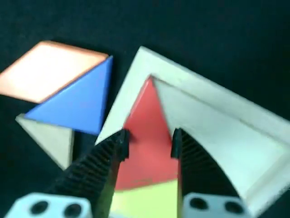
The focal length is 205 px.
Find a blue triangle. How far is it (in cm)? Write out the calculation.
Location: (79, 106)
Endpoints: (68, 86), (99, 132)
Apparent size = sqrt((99 - 68)^2 + (132 - 86)^2) = 55 px
Physical size: about 3.4 cm
Distance from the camera = focal length * physical size / apparent size = 205 * 3.4 / 55 = 12.7 cm
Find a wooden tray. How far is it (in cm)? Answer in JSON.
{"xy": [190, 79], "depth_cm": 11.3}
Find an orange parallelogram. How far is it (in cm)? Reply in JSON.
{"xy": [45, 68], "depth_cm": 11.7}
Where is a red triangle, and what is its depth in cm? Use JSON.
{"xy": [145, 106], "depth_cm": 12.2}
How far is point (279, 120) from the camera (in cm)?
12.0
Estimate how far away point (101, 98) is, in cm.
12.1
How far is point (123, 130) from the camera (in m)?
0.13
